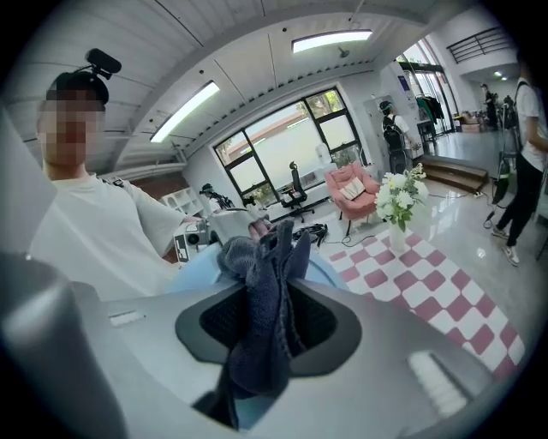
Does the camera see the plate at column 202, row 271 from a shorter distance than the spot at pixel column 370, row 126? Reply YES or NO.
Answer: YES
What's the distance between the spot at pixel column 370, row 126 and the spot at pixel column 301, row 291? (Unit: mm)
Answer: Roughly 3469 mm.
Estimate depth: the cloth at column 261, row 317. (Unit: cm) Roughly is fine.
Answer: Roughly 8 cm from the viewpoint.
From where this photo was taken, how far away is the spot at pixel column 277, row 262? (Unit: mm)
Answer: Maybe 91 mm.
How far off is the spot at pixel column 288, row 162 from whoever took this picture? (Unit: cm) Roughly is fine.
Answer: About 314 cm from the camera.
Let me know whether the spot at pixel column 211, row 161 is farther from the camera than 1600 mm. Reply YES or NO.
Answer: YES
